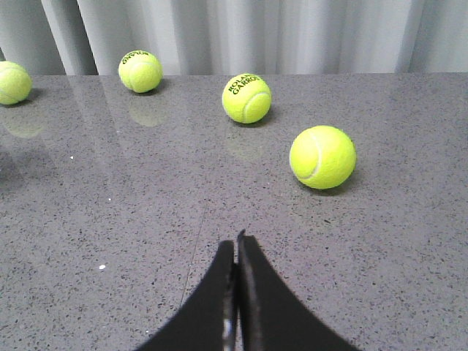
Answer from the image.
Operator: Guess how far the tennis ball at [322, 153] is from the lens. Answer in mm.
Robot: Roughly 351 mm.
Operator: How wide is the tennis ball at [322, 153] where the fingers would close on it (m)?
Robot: Roughly 0.066 m.
